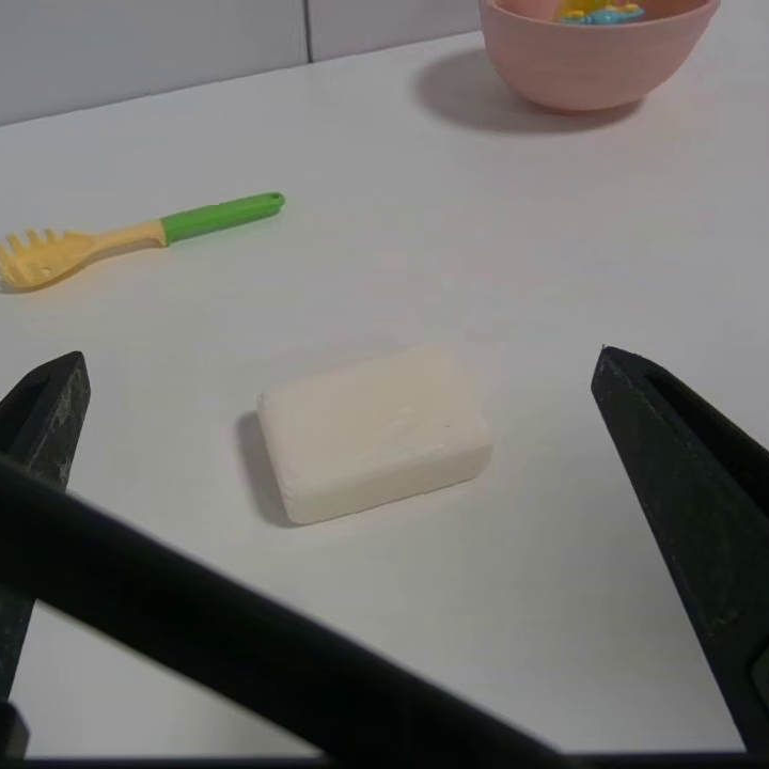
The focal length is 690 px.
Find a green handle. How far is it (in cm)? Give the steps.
Location: (204, 220)
Opposite edges: (164, 230), (284, 198)
Apparent span = √((284 - 164)² + (230 - 198)²) = 124 px
Actual span ≈ 7.4 cm
Distance = focal length · actual span / apparent span = 690 · 7.4 / 124 = 41.2 cm
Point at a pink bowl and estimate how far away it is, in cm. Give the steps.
Location: (579, 67)
Opposite edges: (488, 56), (688, 56)
Apparent span = 688 - 488 = 200 px
Actual span ≈ 11.9 cm
Distance = focal length · actual span / apparent span = 690 · 11.9 / 200 = 41.1 cm
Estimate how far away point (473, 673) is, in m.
0.227
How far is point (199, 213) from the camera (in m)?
0.410
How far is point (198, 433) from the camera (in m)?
0.312
